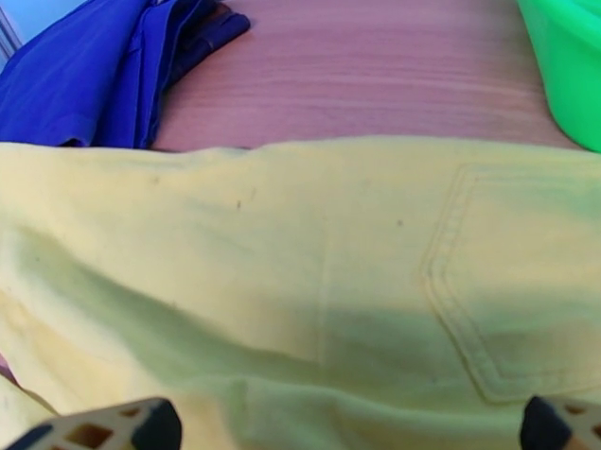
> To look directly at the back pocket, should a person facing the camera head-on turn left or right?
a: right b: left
b
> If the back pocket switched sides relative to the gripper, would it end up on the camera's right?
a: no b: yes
a
